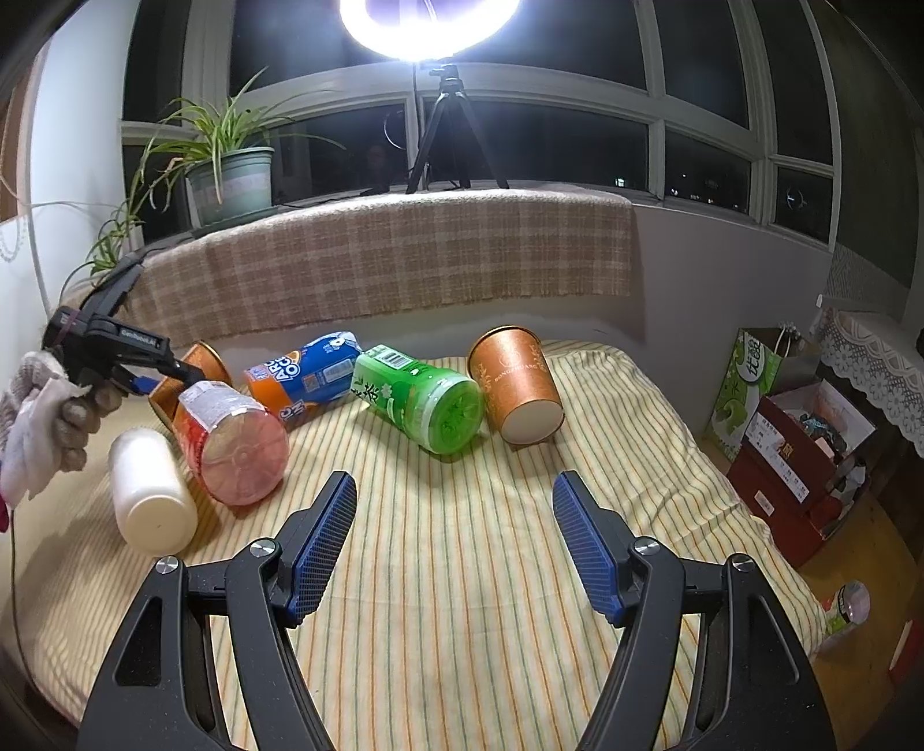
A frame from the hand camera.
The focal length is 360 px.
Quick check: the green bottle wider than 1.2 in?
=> yes
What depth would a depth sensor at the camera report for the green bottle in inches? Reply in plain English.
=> Somewhere near 9.9 in.
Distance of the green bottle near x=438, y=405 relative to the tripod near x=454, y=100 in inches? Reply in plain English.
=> I get 15.6 in.
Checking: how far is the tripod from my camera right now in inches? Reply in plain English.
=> The depth is 13.9 in.
